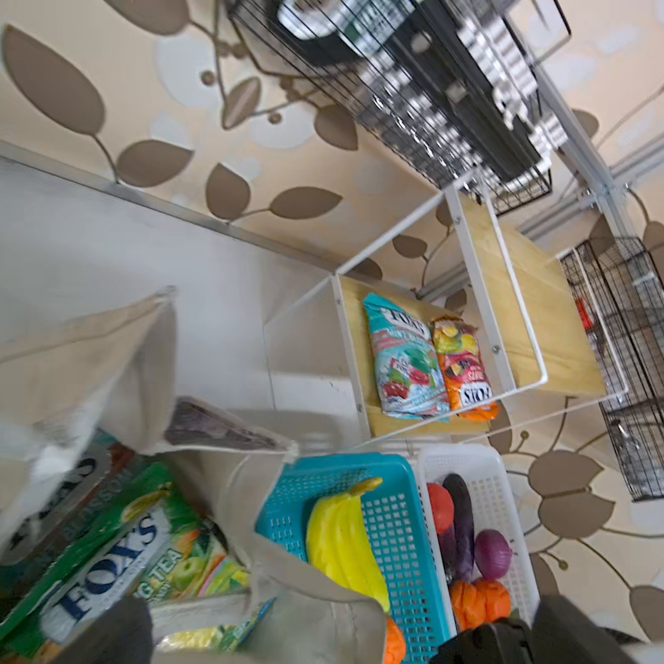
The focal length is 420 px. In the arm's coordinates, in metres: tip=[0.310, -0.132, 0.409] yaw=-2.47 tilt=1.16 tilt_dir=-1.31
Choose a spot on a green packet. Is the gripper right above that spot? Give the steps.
Green packet: at (147, 532)
Where the gripper would land: (48, 642)
Gap right in the image ≈ 0.036 m
Gap up in the image ≈ 0.062 m
Image right, in the arm's axes = (cos(yaw), sin(yaw)) = (cos(-2.47), sin(-2.47)) = (-0.783, -0.622)
Image up, in the arm's axes = (-sin(yaw), cos(yaw)) = (0.622, -0.783)
Move = gap right × image right + gap up × image up = 0.036 × (-0.783, -0.622) + 0.062 × (0.622, -0.783) = (0.010, -0.071) m
New position = tip + move = (0.310, -0.132) + (0.010, -0.071) = (0.320, -0.203) m
Distance to move = √(0.010² + (-0.071)²) = 0.072 m
Lined up (within 0.02 m)? 0.072 ≥ 0.02, so no
